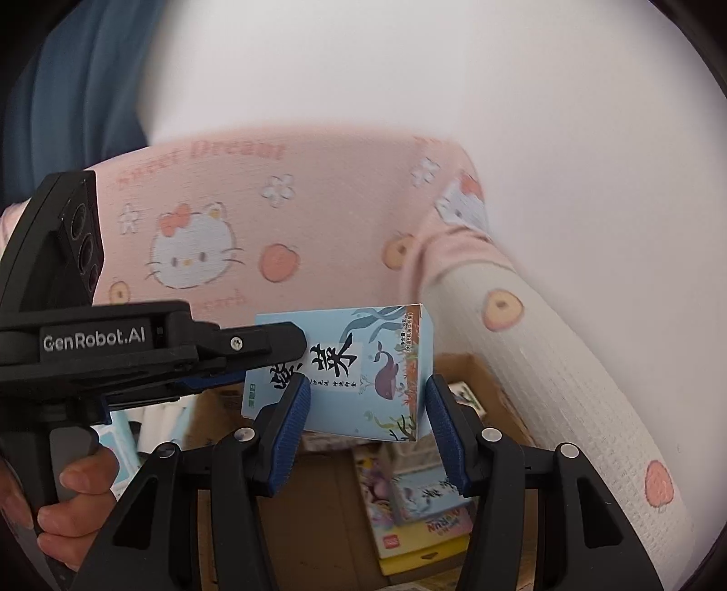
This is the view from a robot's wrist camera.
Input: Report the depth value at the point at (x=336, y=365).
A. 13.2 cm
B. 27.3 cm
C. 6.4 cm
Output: A. 13.2 cm
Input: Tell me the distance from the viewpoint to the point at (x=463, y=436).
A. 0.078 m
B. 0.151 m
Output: A. 0.078 m
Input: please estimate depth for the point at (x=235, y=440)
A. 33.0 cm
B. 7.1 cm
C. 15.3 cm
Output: B. 7.1 cm
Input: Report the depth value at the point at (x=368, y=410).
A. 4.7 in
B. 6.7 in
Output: A. 4.7 in
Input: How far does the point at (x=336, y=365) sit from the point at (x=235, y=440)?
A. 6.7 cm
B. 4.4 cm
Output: A. 6.7 cm
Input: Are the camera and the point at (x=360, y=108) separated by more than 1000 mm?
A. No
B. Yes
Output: A. No
